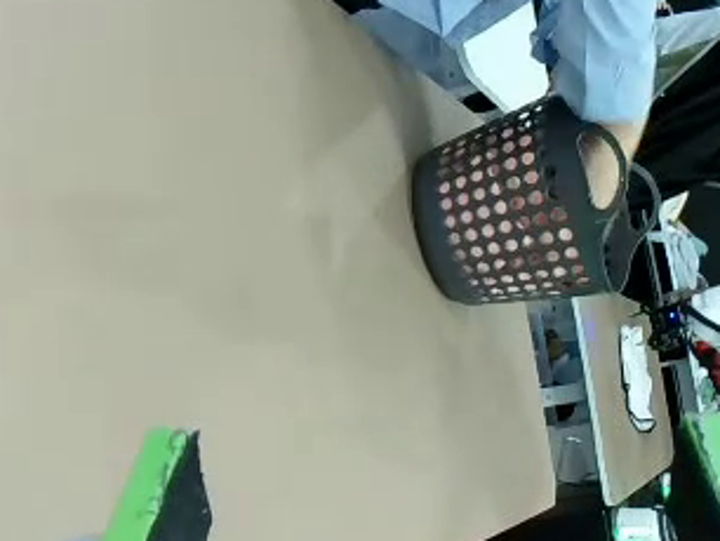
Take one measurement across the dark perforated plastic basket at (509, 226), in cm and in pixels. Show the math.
Actual size: about 20.7 cm
Edge pixels: (505, 116), (541, 298)
Size in the image = sqrt((541 - 505)^2 + (298 - 116)^2) = 186 px
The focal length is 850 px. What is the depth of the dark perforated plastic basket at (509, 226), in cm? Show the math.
Distance = focal length * actual size / size in the image = 850 * 20.7 / 186 = 94.6 cm
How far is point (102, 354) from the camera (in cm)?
47.5
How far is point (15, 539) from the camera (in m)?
0.377
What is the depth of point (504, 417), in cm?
108.2
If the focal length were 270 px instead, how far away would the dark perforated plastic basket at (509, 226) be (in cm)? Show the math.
Distance = focal length * actual size / size in the image = 270 * 20.7 / 186 = 30.0 cm
